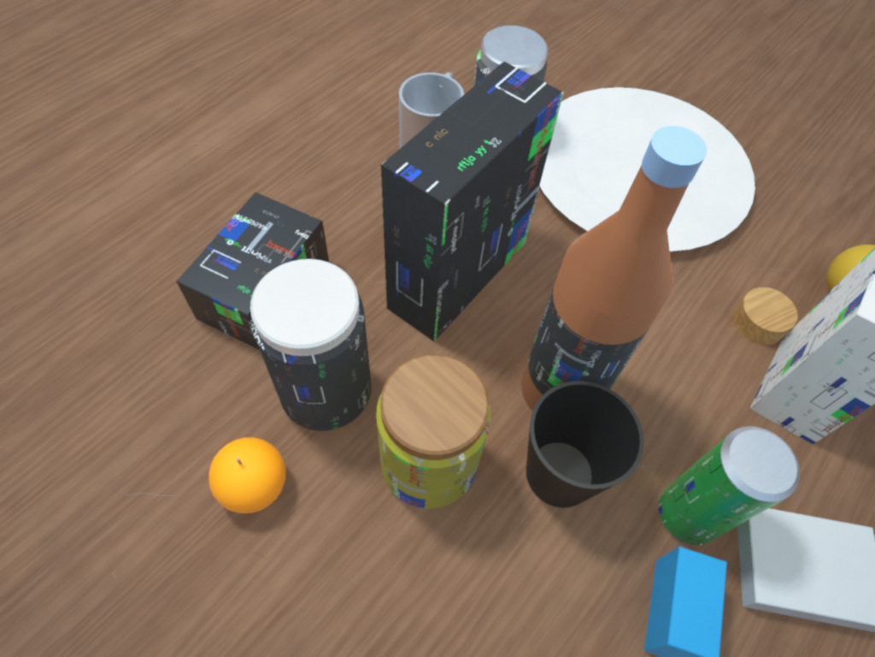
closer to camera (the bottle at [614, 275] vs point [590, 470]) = The bottle at [614, 275]
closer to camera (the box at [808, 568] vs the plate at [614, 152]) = The box
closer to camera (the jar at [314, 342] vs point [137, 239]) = The jar at [314, 342]
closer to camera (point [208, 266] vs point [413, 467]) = Point [413, 467]
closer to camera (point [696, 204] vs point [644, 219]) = Point [644, 219]
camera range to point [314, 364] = 45.8 cm
